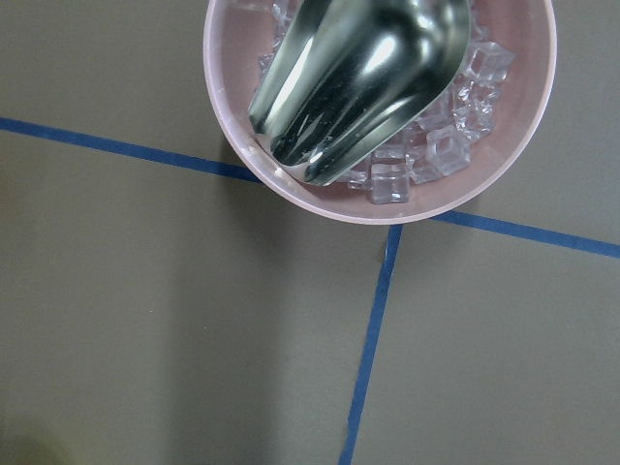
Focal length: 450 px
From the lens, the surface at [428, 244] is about 353 mm away.
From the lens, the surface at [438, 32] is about 256 mm away.
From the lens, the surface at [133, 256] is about 363 mm away.
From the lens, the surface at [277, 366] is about 363 mm away.
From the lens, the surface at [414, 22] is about 261 mm away.
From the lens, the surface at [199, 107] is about 356 mm away.
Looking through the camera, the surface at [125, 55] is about 356 mm away.
